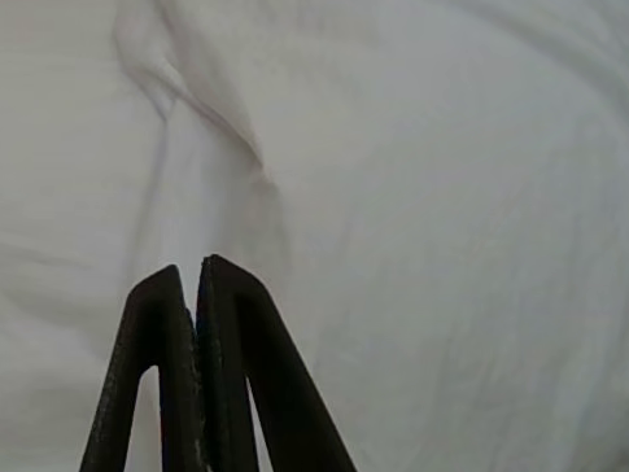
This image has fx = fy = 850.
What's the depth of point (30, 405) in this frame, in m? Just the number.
0.388
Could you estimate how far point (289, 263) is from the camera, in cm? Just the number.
35.7
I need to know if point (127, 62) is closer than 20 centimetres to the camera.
no
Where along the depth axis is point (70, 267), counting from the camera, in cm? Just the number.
39.6
